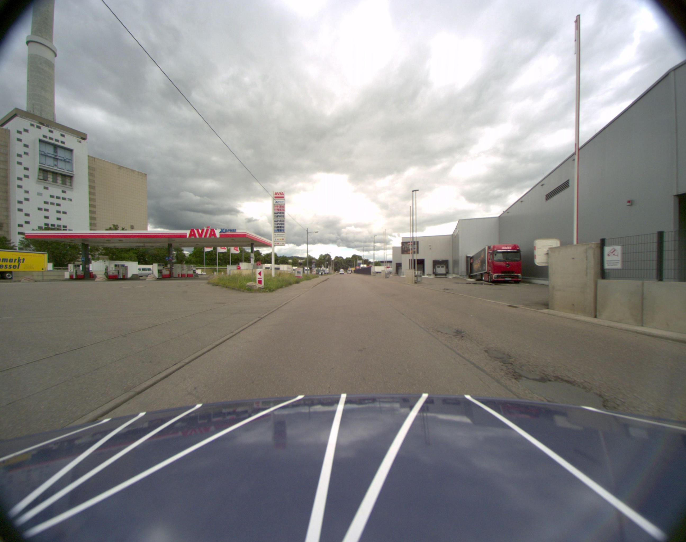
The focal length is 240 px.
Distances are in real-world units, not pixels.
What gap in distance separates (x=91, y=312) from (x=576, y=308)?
16755 millimetres

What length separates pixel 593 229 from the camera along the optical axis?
15.0 m

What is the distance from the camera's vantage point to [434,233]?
56963 millimetres

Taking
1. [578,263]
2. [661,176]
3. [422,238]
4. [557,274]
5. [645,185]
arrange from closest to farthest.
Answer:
[578,263] → [557,274] → [661,176] → [645,185] → [422,238]

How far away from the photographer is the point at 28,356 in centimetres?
454

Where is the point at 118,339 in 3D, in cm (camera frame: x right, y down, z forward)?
(-524, 152, 559)

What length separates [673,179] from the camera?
988cm

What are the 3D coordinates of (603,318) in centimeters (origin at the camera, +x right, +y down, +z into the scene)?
(685, 118, 637)

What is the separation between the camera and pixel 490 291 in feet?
45.8

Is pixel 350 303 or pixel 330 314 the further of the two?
pixel 350 303

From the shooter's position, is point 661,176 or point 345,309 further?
point 661,176

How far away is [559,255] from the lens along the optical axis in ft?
25.1

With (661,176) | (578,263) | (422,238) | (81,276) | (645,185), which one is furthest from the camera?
(422,238)

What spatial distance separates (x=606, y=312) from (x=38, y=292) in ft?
93.4

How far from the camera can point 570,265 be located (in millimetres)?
7285

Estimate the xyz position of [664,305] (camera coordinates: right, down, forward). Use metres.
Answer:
(6.83, 0.68, 5.14)

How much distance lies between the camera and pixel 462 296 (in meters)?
12.6

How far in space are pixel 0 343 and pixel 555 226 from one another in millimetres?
29591

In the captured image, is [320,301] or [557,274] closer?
[557,274]

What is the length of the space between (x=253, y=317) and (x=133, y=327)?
3.26m

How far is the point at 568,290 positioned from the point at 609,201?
1118 cm

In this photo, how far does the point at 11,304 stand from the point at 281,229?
18.5m

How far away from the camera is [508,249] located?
2294 cm
